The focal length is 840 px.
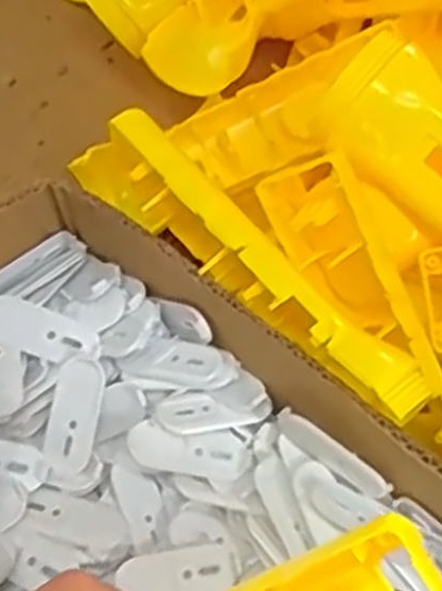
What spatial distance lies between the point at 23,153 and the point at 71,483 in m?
0.186

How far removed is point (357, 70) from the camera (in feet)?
1.047

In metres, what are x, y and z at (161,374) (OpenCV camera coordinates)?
(-0.025, 0.033, 0.351)

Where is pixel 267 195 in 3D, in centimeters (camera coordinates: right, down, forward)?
(1.9, -4.1, 34.8)

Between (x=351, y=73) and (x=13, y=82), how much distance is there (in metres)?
0.213

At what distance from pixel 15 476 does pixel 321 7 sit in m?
0.265

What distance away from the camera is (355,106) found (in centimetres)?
32.0

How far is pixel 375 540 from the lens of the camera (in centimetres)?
19.7

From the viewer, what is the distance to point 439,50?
0.440m

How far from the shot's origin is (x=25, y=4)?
1.564 feet

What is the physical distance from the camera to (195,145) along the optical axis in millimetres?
402

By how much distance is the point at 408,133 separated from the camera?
0.323 m

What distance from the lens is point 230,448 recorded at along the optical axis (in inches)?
13.39

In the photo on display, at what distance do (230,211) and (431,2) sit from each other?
6.34 inches

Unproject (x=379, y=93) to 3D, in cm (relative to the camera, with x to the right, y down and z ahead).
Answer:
(5.9, -7.5, 31.8)

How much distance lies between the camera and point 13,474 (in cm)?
33.7
